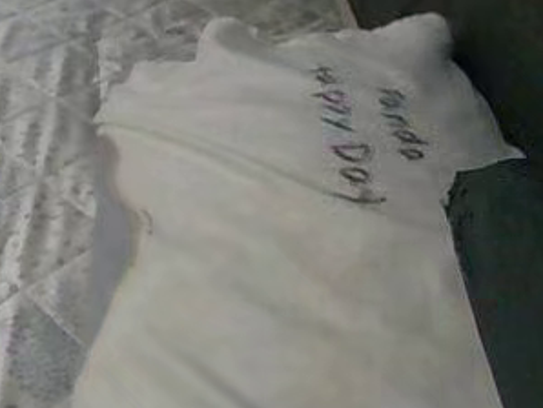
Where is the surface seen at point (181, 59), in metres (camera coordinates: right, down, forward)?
(-0.109, -0.175, 0.884)

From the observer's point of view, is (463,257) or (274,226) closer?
(463,257)

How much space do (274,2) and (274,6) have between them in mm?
12

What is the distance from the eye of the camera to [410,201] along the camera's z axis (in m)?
0.458

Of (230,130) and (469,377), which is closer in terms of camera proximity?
(469,377)

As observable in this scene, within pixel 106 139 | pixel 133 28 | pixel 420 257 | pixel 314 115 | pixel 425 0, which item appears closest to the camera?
pixel 420 257

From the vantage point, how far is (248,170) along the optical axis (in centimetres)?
48.9

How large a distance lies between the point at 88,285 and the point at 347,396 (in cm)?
30.8

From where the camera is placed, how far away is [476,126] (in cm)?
56.3

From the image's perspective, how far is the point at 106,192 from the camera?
56.2cm

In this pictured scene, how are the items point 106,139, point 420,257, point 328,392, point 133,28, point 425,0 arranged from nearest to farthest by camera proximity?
point 328,392 < point 420,257 < point 106,139 < point 425,0 < point 133,28

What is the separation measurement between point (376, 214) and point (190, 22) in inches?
22.86

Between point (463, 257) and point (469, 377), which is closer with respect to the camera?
point (463, 257)

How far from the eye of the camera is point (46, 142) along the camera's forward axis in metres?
0.737

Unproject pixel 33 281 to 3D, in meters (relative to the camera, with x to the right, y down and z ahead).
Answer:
(-0.198, 0.065, 0.604)

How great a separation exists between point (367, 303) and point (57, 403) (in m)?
0.255

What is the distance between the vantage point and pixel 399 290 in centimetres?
40.8

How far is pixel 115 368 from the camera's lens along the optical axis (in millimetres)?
418

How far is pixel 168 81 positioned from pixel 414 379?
13.74 inches

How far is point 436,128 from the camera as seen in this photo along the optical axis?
533 millimetres

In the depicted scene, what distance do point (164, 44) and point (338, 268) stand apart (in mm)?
563

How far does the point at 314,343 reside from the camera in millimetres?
391

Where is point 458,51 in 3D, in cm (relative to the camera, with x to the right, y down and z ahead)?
(16.6, -13.8, 69.7)
